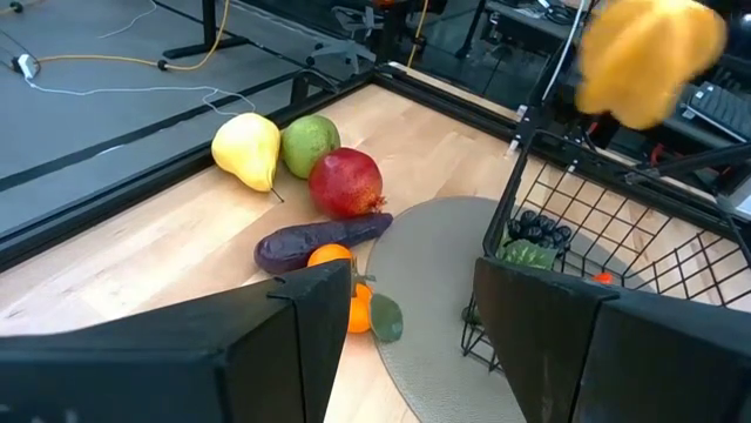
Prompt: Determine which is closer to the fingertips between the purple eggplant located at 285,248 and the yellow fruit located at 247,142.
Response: The purple eggplant.

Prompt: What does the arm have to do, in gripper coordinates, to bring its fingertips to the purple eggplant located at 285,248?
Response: Left 4.0 inches; down 4.0 inches; forward 9.5 inches.

